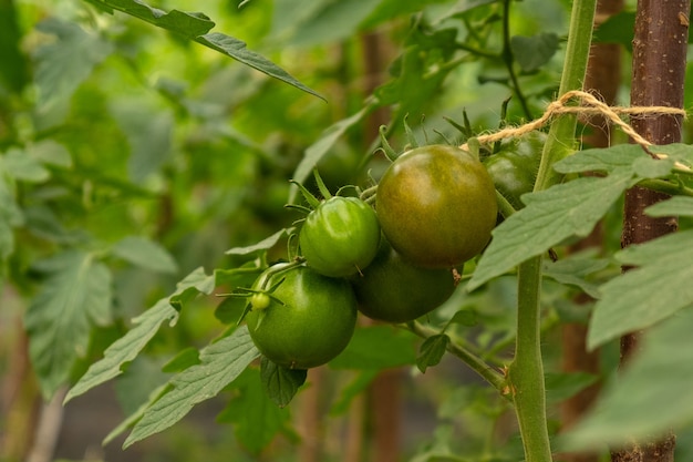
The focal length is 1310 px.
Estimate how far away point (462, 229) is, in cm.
66.7
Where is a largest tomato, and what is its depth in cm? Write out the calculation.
Pixel: (436, 205)
Endpoints: (409, 151), (465, 260)
Size in pixels = √((465 - 409)² + (260 - 151)²) = 123 px
Real size ≈ 6.3 cm
Depth = focal length × real size / size in pixels = 1310 × 6.3 / 123 = 67.1 cm
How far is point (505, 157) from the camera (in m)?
0.732
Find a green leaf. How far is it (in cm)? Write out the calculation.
Pixel: (549, 222)
Endpoints: (467, 286), (629, 171)
Size in pixels = √((629 - 467)² + (286 - 171)²) = 199 px
Real size ≈ 9.1 cm
Depth = focal length × real size / size in pixels = 1310 × 9.1 / 199 = 59.9 cm
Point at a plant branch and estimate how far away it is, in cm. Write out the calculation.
Pixel: (463, 356)
Endpoints: (407, 322), (505, 383)
Size in pixels = √((505 - 407)² + (383 - 322)²) = 115 px
Real size ≈ 6.4 cm
Depth = focal length × real size / size in pixels = 1310 × 6.4 / 115 = 72.9 cm
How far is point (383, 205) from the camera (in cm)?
68.5
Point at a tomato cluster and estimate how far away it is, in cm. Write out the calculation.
Pixel: (374, 256)
Endpoints: (257, 345), (487, 172)
Size in pixels = √((487 - 257)² + (345 - 172)²) = 288 px
Real size ≈ 15.1 cm
Depth = focal length × real size / size in pixels = 1310 × 15.1 / 288 = 68.7 cm
